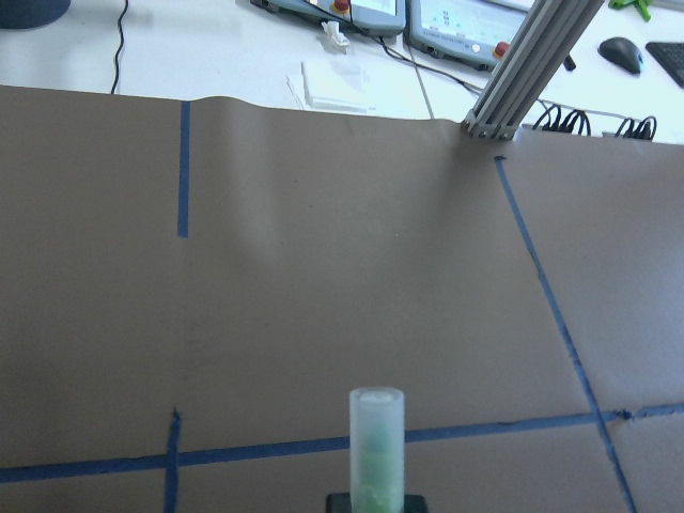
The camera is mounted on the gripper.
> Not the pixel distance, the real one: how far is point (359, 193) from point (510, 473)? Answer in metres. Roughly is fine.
about 0.33 metres
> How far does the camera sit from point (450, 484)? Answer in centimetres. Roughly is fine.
about 42 centimetres
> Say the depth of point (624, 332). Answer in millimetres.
about 561 millimetres
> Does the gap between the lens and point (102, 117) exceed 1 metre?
no
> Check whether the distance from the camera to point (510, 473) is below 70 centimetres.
yes
